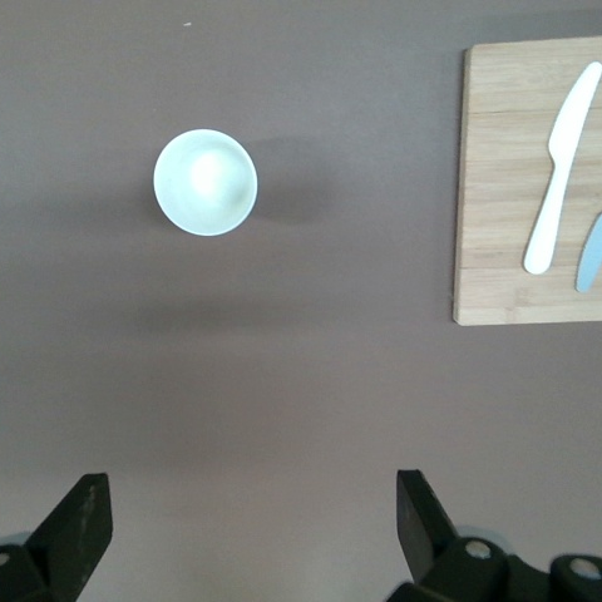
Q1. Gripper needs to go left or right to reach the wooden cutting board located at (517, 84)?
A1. Right, judging by the image.

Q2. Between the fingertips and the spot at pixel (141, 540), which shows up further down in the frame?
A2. In the frame, the spot at pixel (141, 540) appears further down.

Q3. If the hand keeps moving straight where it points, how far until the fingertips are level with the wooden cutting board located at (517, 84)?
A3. 247 mm forward.

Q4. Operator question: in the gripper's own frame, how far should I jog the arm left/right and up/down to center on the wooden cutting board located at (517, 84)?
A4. Move the gripper 200 mm right and 208 mm up.

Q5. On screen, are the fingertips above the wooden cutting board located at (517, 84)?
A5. No.

